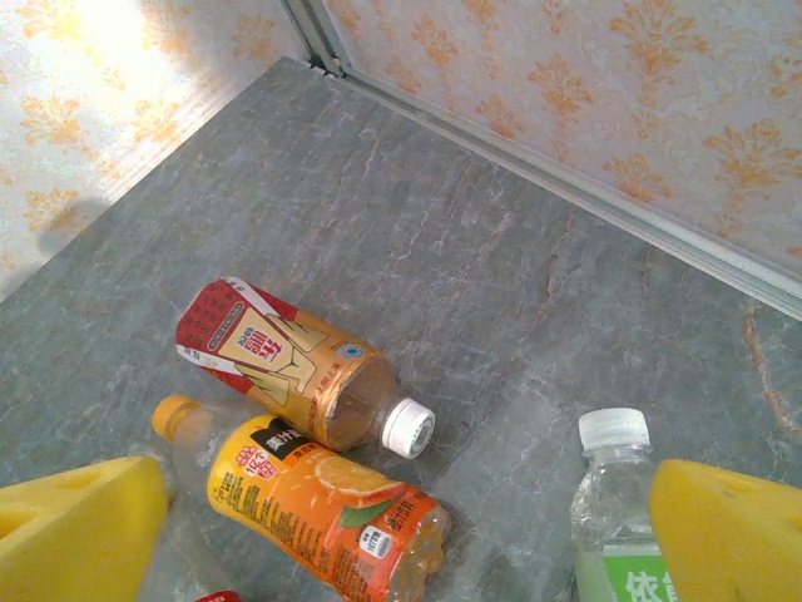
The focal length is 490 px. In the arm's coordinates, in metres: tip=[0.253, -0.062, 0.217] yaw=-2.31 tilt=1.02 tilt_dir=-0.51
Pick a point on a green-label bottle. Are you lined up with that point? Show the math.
Green-label bottle: at (614, 502)
Spot straight below the gripper: (539, 542)
Gap right in the image ≈ 0.040 m
Gap up in the image ≈ 0.012 m
Image right, in the arm's axes = (cos(yaw), sin(yaw)) = (cos(-2.31), sin(-2.31)) = (-0.674, -0.739)
Image up, in the arm's axes = (-sin(yaw), cos(yaw)) = (0.739, -0.674)
Move = gap right × image right + gap up × image up = 0.040 × (-0.674, -0.739) + 0.012 × (0.739, -0.674) = (-0.018, -0.038) m
Target = tip + move = (0.253, -0.062) + (-0.018, -0.038) = (0.235, -0.100) m
Length of the move = √((-0.018)² + (-0.038)²) = 0.042 m
Lined up (within 0.02 m)? 0.042 ≥ 0.02, so no
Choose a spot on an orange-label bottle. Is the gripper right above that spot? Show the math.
Orange-label bottle: at (313, 502)
Spot straight below the gripper: (539, 542)
Gap right in the image ≈ -0.102 m
Gap up in the image ≈ 0.018 m
Image right, in the arm's axes = (cos(yaw), sin(yaw)) = (cos(-2.31), sin(-2.31)) = (-0.674, -0.739)
Image up, in the arm's axes = (-sin(yaw), cos(yaw)) = (0.739, -0.674)
Move = gap right × image right + gap up × image up = -0.102 × (-0.674, -0.739) + 0.018 × (0.739, -0.674) = (0.082, 0.063) m
Target = tip + move = (0.253, -0.062) + (0.082, 0.063) = (0.335, 0.001) m
Length of the move = √(0.082² + 0.063²) = 0.103 m
Lined up (within 0.02 m)? 0.103 ≥ 0.02, so no
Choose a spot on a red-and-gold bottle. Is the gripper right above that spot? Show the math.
Red-and-gold bottle: at (296, 364)
Spot straight below the gripper: (539, 542)
Gap right in the image ≈ -0.117 m
Gap up in the image ≈ 0.092 m
Image right, in the arm's axes = (cos(yaw), sin(yaw)) = (cos(-2.31), sin(-2.31)) = (-0.674, -0.739)
Image up, in the arm's axes = (-sin(yaw), cos(yaw)) = (0.739, -0.674)
Move = gap right × image right + gap up × image up = -0.117 × (-0.674, -0.739) + 0.092 × (0.739, -0.674) = (0.147, 0.024) m
Target = tip + move = (0.253, -0.062) + (0.147, 0.024) = (0.400, -0.038) m
Length of the move = √(0.147² + 0.024²) = 0.149 m
Lined up (within 0.02 m)? 0.149 ≥ 0.02, so no
